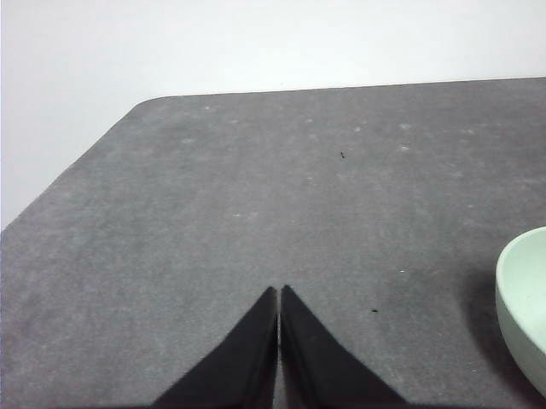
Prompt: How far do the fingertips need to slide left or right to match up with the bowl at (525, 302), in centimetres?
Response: 15.4 cm right

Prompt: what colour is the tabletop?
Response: The tabletop is dark grey.

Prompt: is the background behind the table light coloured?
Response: Yes, the background behind the table is light coloured.

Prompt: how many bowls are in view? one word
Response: One

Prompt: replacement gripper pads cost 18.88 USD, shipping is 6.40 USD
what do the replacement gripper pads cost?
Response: The replacement gripper pads cost 18.88 USD.

